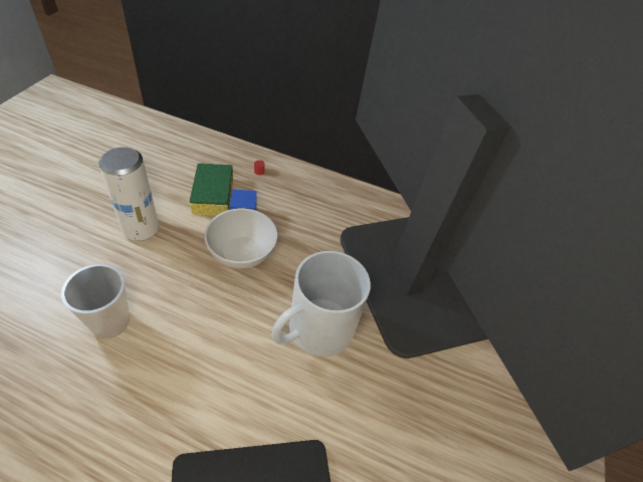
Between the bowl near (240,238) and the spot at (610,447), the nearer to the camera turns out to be the spot at (610,447).
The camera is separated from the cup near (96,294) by 52.3 centimetres.
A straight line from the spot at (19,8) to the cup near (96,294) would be 60.1 centimetres long.
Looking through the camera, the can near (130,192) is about 54.8 centimetres away.
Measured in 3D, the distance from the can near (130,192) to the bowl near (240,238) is 16.8 centimetres.
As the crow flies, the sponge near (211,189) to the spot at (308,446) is 39.0 centimetres.
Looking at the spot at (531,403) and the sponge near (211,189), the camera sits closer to the spot at (531,403).
